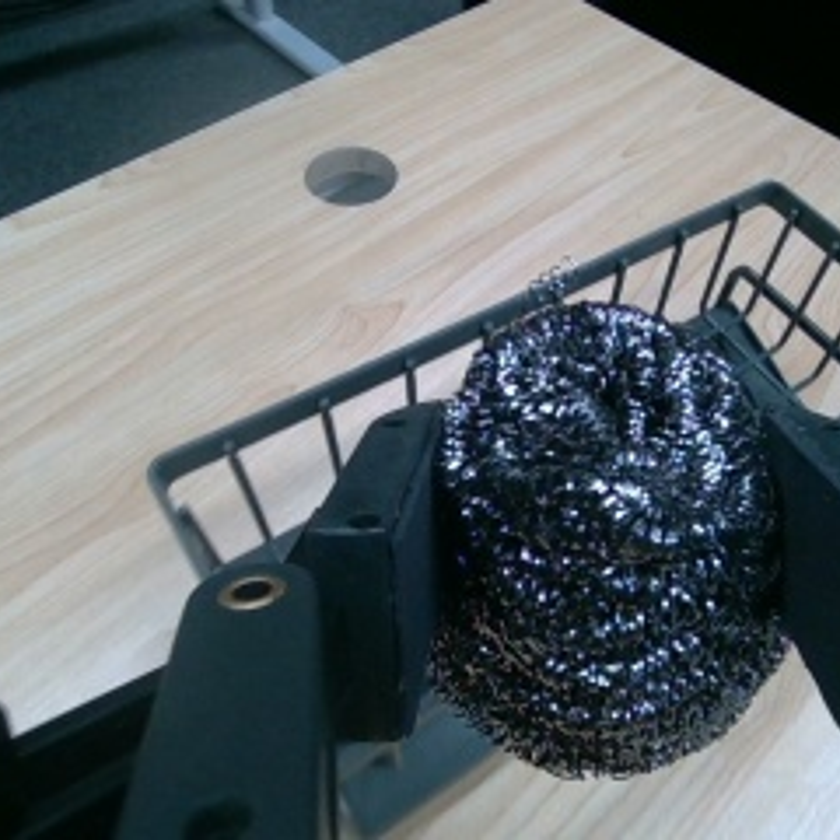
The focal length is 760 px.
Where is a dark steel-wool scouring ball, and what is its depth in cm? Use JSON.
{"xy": [607, 652], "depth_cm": 8.7}
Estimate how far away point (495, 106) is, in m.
0.46
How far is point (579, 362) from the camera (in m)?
0.10
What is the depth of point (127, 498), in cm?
29.1
